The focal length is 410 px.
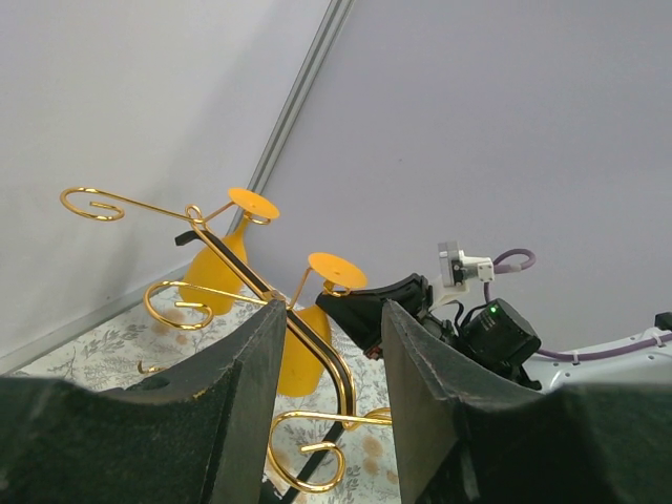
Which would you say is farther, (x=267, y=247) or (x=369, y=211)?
(x=267, y=247)

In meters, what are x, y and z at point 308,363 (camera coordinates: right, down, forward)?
(-0.037, 0.131, 0.503)

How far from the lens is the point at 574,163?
751mm

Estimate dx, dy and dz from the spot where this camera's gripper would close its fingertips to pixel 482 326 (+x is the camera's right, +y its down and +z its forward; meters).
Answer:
(0.160, 0.055, 0.292)

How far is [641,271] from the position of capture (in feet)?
2.55

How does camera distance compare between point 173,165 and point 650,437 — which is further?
point 173,165

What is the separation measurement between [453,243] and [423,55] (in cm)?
48.3

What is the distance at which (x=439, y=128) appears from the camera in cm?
80.1

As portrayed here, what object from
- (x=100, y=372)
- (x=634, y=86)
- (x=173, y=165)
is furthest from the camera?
(x=634, y=86)

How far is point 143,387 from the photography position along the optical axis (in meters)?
0.07

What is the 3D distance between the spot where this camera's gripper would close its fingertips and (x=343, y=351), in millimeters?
737

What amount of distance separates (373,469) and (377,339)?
0.30 metres

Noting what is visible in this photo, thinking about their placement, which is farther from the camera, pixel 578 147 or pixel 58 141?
pixel 578 147

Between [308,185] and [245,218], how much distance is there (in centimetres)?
38.3

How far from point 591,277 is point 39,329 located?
0.95 meters

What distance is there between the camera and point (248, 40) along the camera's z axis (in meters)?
0.60

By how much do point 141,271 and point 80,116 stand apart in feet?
1.14

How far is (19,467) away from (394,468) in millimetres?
718

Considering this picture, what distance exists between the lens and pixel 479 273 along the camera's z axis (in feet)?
1.39

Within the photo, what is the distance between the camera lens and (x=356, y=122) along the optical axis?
0.84 m

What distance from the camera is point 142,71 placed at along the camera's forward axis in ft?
1.49

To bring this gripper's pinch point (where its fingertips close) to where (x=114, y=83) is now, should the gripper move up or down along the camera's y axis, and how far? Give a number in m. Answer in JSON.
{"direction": "up", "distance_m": 0.204}

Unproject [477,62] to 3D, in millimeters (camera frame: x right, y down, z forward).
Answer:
(256, -361, 748)

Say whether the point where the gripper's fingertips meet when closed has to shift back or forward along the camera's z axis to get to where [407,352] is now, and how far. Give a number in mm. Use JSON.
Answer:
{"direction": "back", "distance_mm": 53}

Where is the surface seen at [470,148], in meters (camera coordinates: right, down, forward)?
(0.259, -0.213, 0.795)

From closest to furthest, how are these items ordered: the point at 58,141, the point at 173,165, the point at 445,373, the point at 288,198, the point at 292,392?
1. the point at 445,373
2. the point at 58,141
3. the point at 292,392
4. the point at 173,165
5. the point at 288,198

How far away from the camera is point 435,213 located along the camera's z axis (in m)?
0.85
